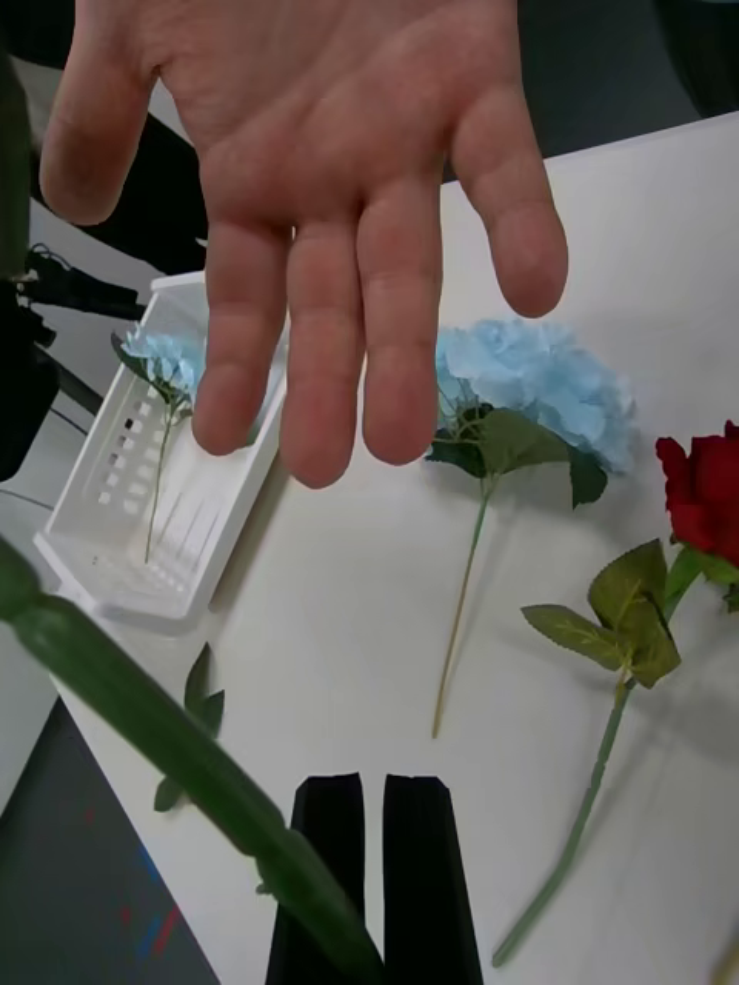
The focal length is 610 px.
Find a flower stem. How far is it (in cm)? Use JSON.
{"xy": [622, 693], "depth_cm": 30.9}
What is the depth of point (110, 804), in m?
2.046
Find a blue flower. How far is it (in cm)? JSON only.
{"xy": [545, 374], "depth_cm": 35.0}
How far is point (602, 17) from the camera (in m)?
1.619
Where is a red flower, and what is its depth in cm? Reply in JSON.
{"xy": [701, 494], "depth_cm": 27.4}
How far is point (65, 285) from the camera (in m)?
1.146
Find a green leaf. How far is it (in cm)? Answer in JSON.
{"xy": [565, 627], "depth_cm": 31.6}
